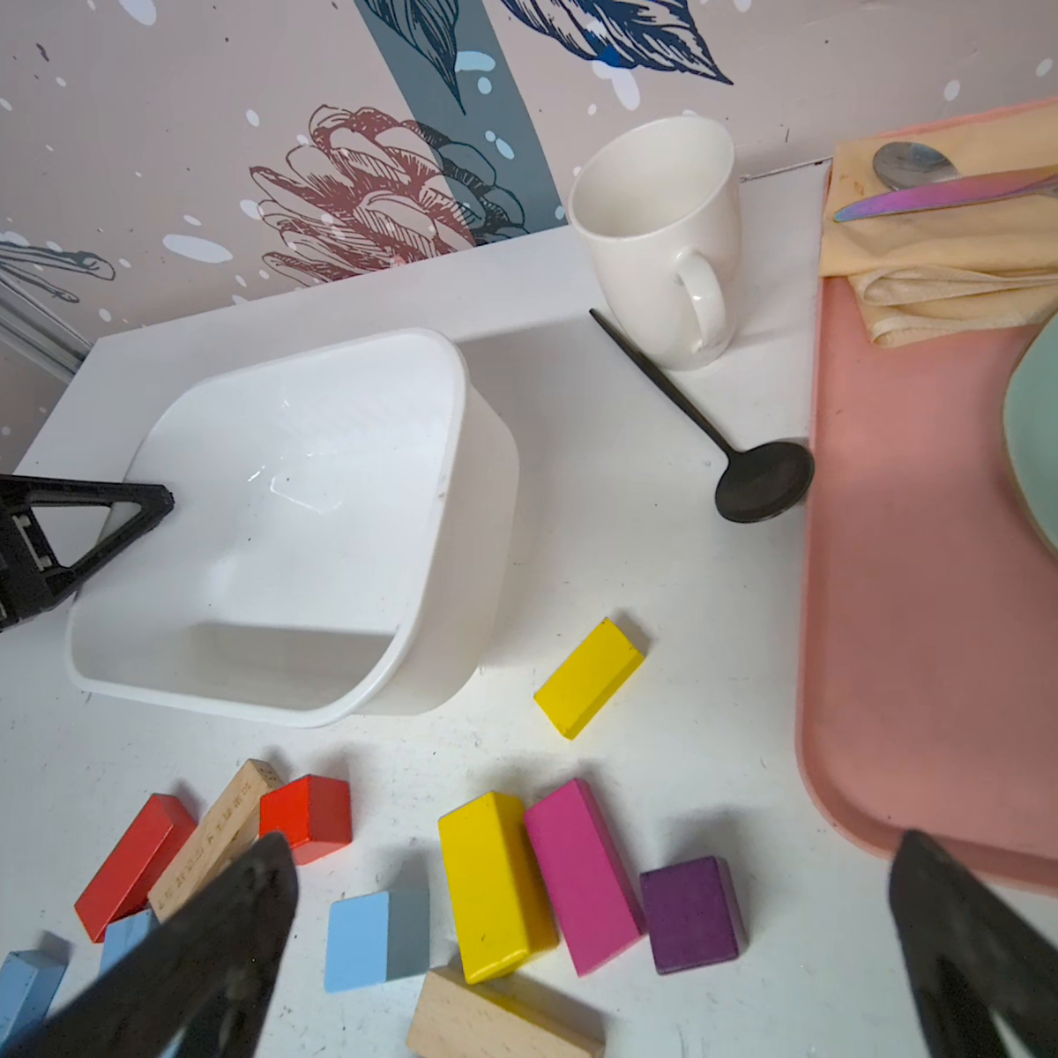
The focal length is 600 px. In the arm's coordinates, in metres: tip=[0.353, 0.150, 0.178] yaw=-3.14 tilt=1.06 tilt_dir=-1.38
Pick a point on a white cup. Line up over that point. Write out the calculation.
White cup: pixel (653, 200)
Spot straight below the gripper: (722, 897)
Error right in the picture ≈ 0.002 m
Error up in the picture ≈ 0.303 m
Picture right, in the arm's axes = (cos(yaw), sin(yaw)) = (cos(-3.14), sin(-3.14)) = (-1.000, -0.002)
Picture up, in the arm's axes = (-sin(yaw), cos(yaw)) = (0.002, -1.000)
Move = error right * picture right + error up * picture up = 0.002 * (-1.000, -0.002) + 0.303 * (0.002, -1.000) = (-0.001, -0.303) m
Goal = tip + move = (0.353, 0.150) + (-0.001, -0.303) = (0.352, -0.153) m
Distance to move = sqrt((-0.001)^2 + (-0.303)^2) = 0.303 m
Already lined up (within 0.02 m)? 0.303 >= 0.02, so no
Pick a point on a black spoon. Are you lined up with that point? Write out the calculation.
Black spoon: pixel (765, 479)
Spot straight below the gripper: (722, 897)
Error right in the picture ≈ 0.037 m
Error up in the picture ≈ 0.159 m
Picture right, in the arm's axes = (cos(yaw), sin(yaw)) = (cos(-3.14), sin(-3.14)) = (-1.000, -0.002)
Picture up, in the arm's axes = (-sin(yaw), cos(yaw)) = (0.002, -1.000)
Move = error right * picture right + error up * picture up = 0.037 * (-1.000, -0.002) + 0.159 * (0.002, -1.000) = (-0.037, -0.159) m
Goal = tip + move = (0.353, 0.150) + (-0.037, -0.159) = (0.316, -0.009) m
Distance to move = sqrt((-0.037)^2 + (-0.159)^2) = 0.163 m
Lined up (within 0.02 m)? 0.163 >= 0.02, so no
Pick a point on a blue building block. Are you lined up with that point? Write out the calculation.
Blue building block: pixel (377, 927)
Spot straight below the gripper: (722, 897)
Error right in the picture ≈ -0.142 m
Error up in the picture ≈ -0.010 m
Picture right, in the arm's axes = (cos(yaw), sin(yaw)) = (cos(-3.14), sin(-3.14)) = (-1.000, -0.002)
Picture up, in the arm's axes = (-sin(yaw), cos(yaw)) = (0.002, -1.000)
Move = error right * picture right + error up * picture up = -0.142 * (-1.000, -0.002) + (-0.010) * (0.002, -1.000) = (0.142, 0.010) m
Goal = tip + move = (0.353, 0.150) + (0.142, 0.010) = (0.495, 0.160) m
Distance to move = sqrt(0.142^2 + 0.010^2) = 0.142 m
Lined up (within 0.02 m)? 0.142 >= 0.02, so no
